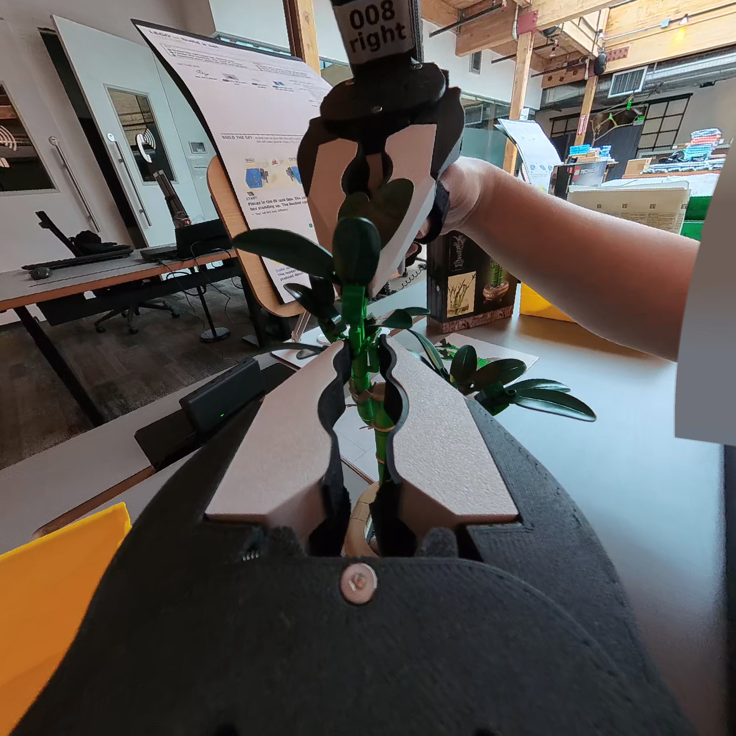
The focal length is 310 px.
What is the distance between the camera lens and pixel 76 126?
3.060 meters

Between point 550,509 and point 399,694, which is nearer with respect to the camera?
point 399,694

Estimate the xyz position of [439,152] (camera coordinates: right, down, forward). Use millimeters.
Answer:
(35, -104, 148)

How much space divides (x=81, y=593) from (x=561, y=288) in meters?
0.448

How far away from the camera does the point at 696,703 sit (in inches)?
7.45

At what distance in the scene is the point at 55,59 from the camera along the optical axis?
9.330ft

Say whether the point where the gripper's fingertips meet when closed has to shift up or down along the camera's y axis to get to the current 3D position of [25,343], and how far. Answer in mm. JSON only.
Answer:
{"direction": "up", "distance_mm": 205}

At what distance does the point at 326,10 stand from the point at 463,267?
5497 millimetres

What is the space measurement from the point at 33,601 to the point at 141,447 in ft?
0.769

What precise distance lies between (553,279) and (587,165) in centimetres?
134.2

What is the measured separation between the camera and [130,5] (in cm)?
306.8

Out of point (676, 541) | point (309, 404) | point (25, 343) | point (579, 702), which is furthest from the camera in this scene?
point (25, 343)

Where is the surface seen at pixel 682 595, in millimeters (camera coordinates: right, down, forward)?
(241, 174, 237)

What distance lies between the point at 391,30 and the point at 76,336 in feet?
12.507

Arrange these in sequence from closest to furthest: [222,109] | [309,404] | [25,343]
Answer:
[309,404], [222,109], [25,343]

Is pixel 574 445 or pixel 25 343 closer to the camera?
pixel 574 445

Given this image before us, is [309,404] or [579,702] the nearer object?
[579,702]

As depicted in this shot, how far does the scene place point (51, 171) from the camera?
9.922ft

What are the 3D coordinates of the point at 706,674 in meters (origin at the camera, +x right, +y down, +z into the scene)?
(0.218, 0.198, 0.199)

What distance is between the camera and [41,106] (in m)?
2.868

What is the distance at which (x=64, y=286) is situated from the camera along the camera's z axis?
1.169 metres

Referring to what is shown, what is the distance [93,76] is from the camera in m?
2.936

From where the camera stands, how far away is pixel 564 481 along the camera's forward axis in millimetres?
330

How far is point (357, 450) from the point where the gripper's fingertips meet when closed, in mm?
265

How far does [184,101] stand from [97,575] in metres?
5.102

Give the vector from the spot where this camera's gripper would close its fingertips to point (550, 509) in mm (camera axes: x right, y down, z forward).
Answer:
(39, 44, -88)

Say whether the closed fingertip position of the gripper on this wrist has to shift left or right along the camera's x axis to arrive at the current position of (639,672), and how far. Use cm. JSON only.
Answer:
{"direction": "right", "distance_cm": 3.9}
